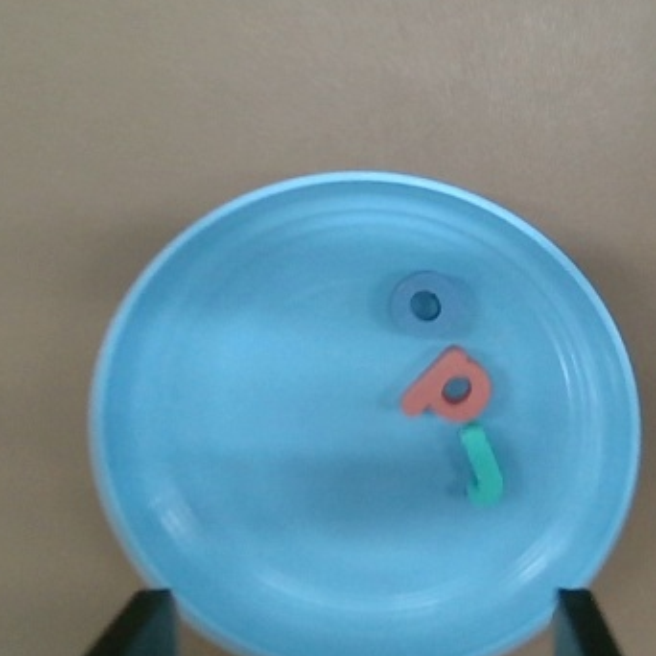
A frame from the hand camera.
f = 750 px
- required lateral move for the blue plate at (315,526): left
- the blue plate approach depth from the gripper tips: 13 centimeters
